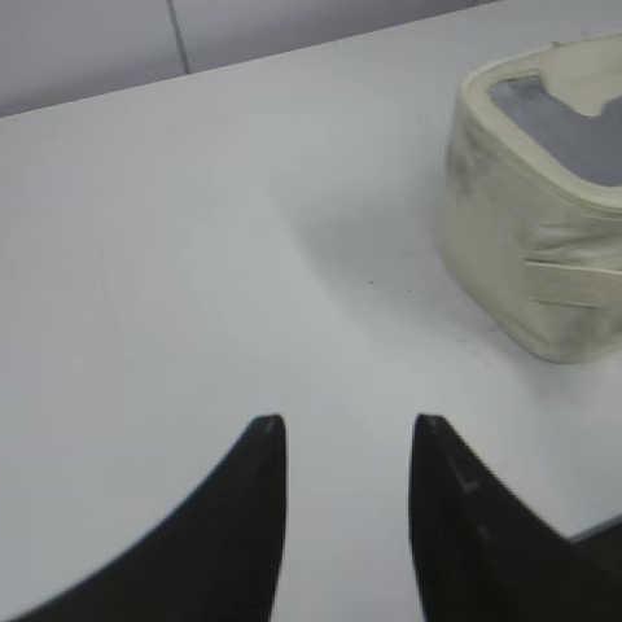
Does the bag near (595, 223) lie closer than 41 cm to the tips of the claw?
(A) No (B) Yes

(B) Yes

